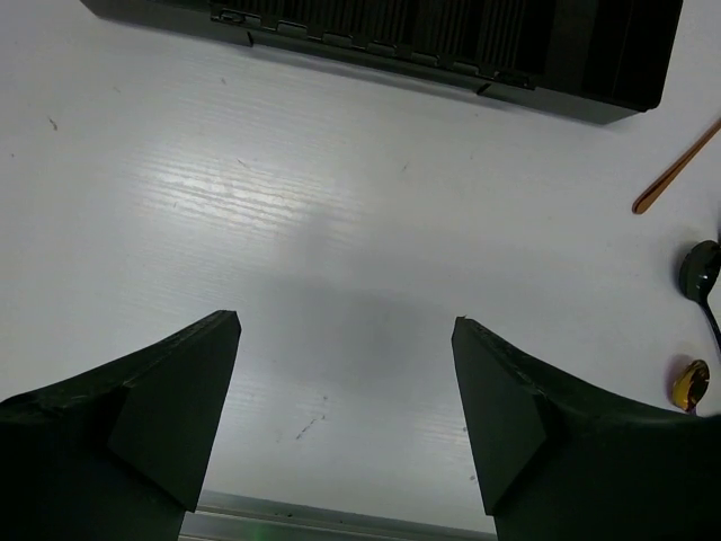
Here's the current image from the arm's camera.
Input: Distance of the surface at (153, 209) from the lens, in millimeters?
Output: 307
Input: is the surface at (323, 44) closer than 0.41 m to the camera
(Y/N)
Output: Y.
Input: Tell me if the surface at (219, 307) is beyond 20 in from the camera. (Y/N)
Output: N.
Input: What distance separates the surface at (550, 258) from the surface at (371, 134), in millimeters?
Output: 167
